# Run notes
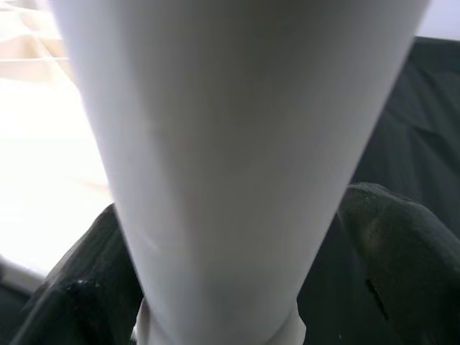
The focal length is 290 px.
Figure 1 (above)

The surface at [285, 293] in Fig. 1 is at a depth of 6.8 centimeters.
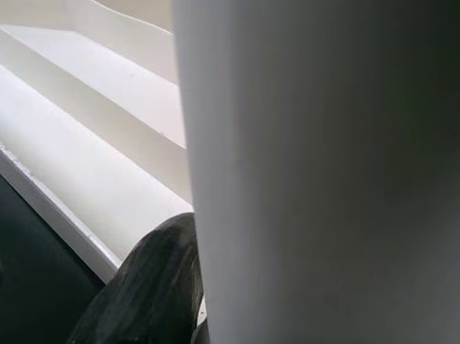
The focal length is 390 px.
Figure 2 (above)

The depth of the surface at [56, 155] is 18.0 centimeters.
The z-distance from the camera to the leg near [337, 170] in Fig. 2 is 4.8 centimeters.
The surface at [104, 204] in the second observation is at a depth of 15.5 centimeters.
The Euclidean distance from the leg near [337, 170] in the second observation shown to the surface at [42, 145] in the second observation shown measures 16.8 centimeters.
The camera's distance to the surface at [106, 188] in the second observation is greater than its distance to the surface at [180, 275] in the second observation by 9.8 centimeters.
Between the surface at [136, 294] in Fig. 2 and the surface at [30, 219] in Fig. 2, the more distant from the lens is the surface at [30, 219] in Fig. 2.
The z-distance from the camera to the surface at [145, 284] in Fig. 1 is 6.5 centimeters.
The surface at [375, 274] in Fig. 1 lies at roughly 7.3 centimeters from the camera.
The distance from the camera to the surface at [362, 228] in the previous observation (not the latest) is 7.8 centimeters.
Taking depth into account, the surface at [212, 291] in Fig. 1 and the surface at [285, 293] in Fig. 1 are 2.0 centimeters apart.
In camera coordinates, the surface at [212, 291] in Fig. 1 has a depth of 5.8 centimeters.
